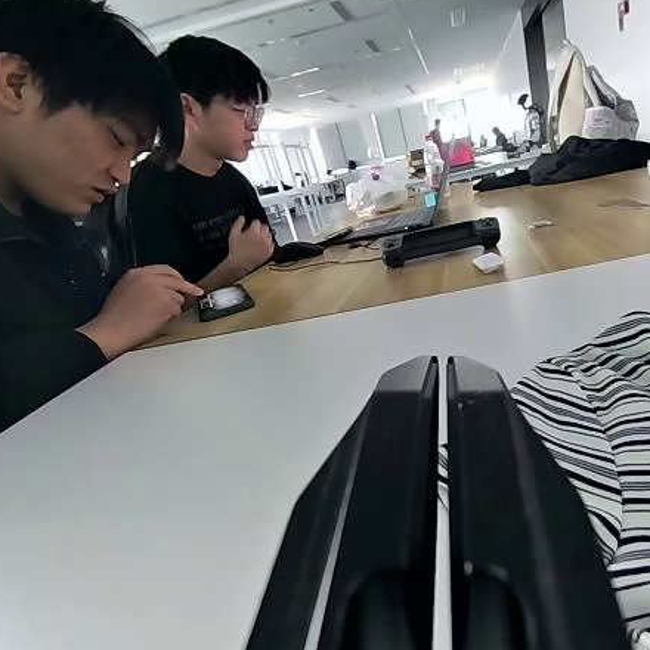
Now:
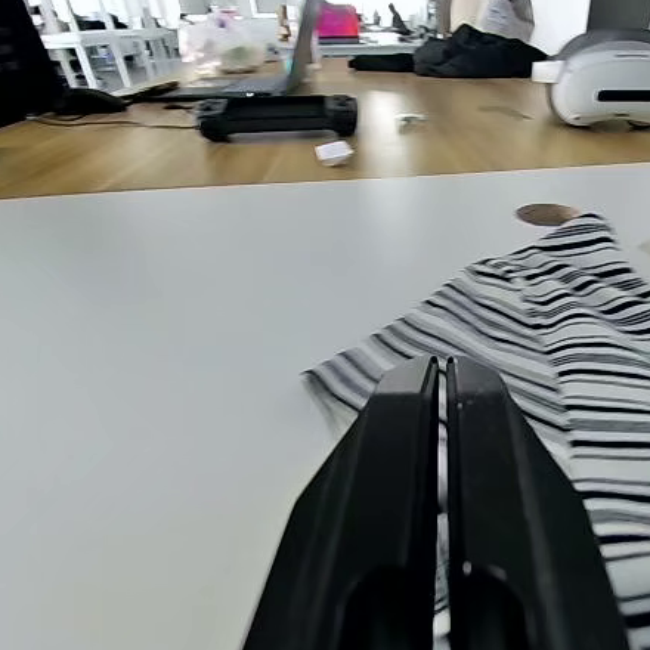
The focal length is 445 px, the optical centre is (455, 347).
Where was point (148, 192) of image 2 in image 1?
[365, 310]
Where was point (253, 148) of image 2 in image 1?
[424, 268]
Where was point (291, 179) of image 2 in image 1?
[462, 287]
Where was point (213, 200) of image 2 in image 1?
[412, 310]
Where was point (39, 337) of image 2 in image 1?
[339, 409]
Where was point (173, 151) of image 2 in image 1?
[369, 279]
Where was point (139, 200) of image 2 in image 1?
[362, 316]
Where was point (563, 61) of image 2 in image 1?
out of view
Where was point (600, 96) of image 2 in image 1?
out of view
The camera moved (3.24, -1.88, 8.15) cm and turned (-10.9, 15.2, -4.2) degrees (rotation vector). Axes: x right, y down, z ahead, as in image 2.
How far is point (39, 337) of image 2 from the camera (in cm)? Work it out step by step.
In image 1: (339, 409)
Lens distortion: small
Without the rotation = (339, 409) rotated by (10.9, -15.2, 4.2) degrees = (200, 311)
Shift in x = 200 - 39 = 161 px
Pixels from centre = 200 - 455 = -255 px
Depth = (focal length * move right - pixels from centre * move ahead) / shift = (445 * 3.24 - (-255) * 8.15) / 161 = (1441.8 - (-2078.25)) / 161 = 3520.05 / 161 = 21.9 cm
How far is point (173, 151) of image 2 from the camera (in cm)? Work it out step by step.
In image 1: (369, 279)
Lens distortion: small
Without the rotation = (369, 279) rotated by (10.9, -15.2, 4.2) degrees = (237, 165)
Shift in x = 237 - 173 = 64 px
Pixels from centre = 237 - 455 = -218 px
Depth = (focal length * move right - pixels from centre * move ahead) / shift = (445 * 3.24 - (-218) * 8.15) / 64 = (1441.8 - (-1776.7)) / 64 = 3218.5 / 64 = 50.3 cm
